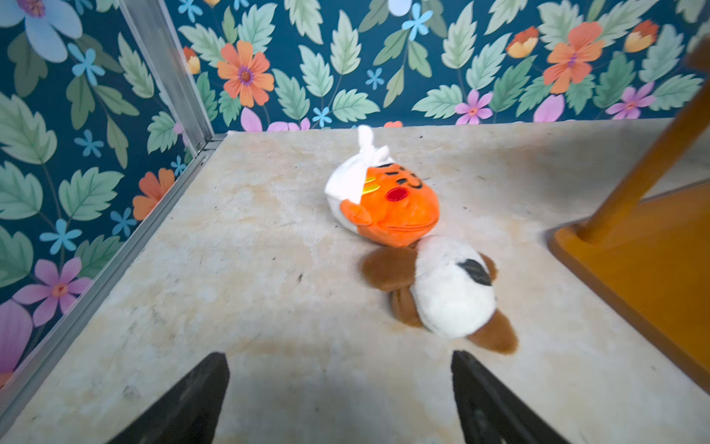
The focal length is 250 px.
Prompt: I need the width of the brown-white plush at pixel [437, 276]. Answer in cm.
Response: roughly 6.7 centimetres

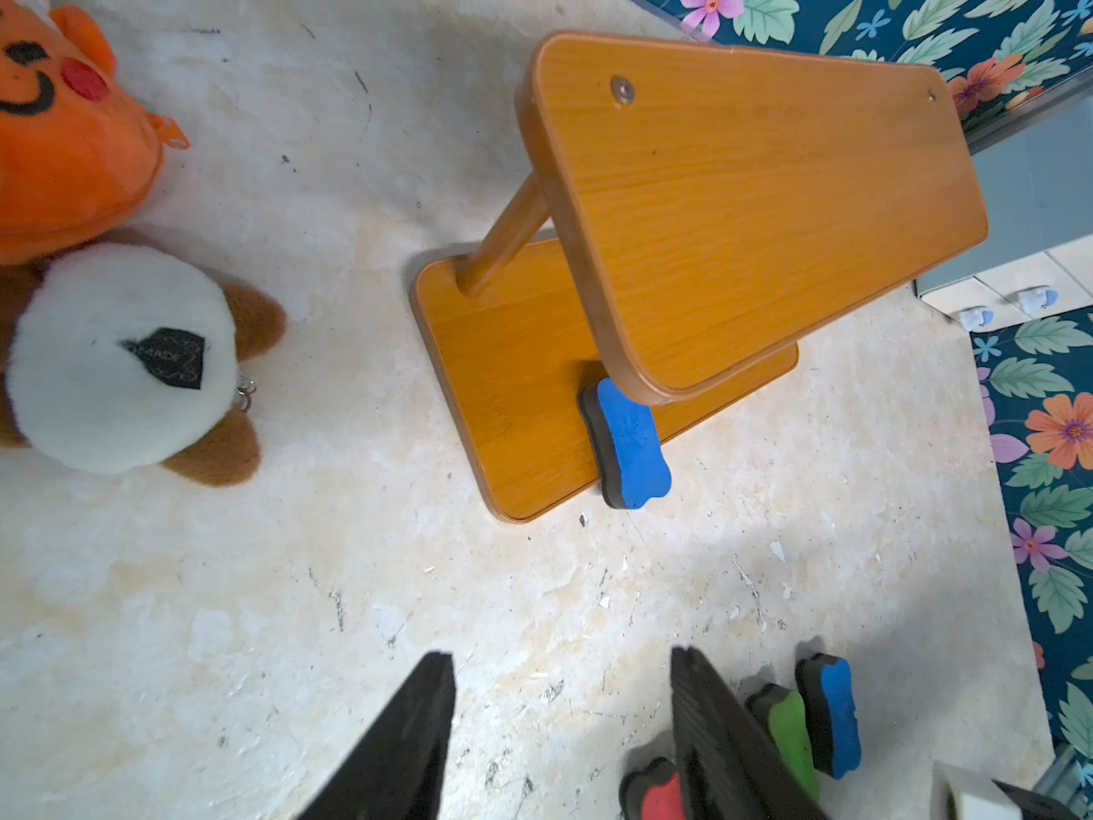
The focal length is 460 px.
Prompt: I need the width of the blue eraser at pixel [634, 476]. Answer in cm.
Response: roughly 3.8 centimetres

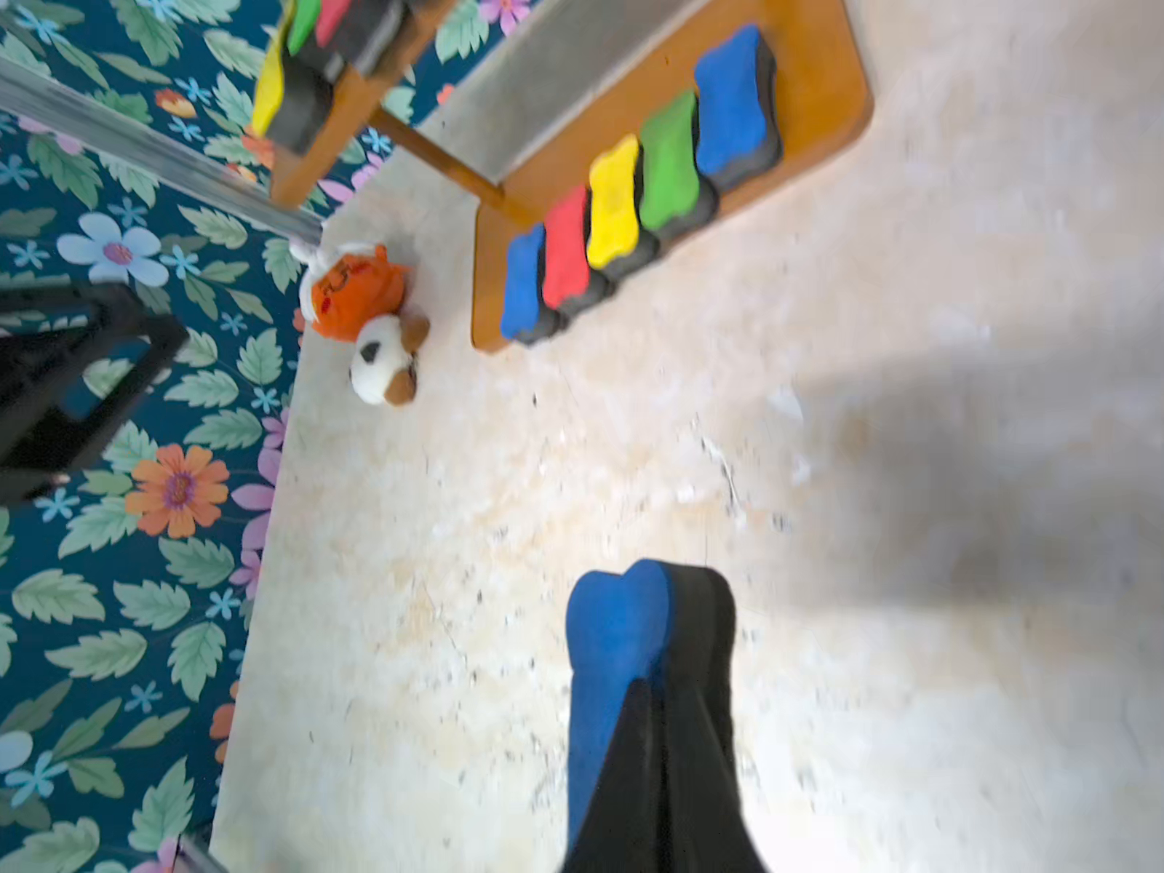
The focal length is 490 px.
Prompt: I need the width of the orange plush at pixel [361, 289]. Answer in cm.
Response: roughly 6.0 centimetres

